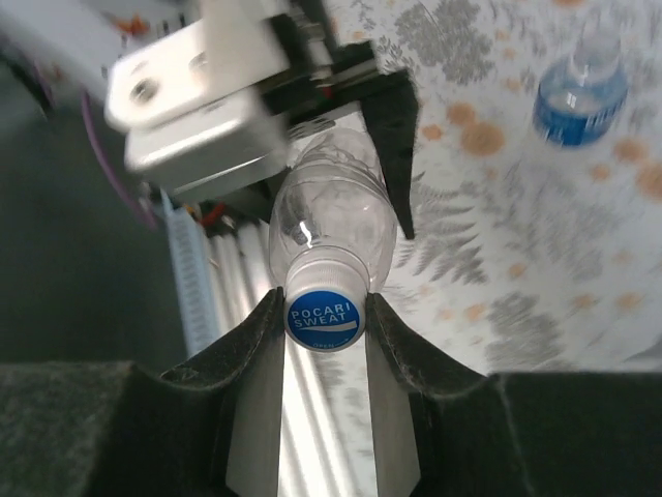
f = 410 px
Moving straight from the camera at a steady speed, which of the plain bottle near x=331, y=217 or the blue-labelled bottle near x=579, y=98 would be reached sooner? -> The plain bottle
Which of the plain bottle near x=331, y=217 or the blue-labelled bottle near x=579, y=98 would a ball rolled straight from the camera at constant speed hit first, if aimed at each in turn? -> The plain bottle
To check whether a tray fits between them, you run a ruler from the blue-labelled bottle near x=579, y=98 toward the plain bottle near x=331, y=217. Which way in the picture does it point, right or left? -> Left
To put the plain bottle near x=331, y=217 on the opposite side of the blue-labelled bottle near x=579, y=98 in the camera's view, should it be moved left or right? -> Right
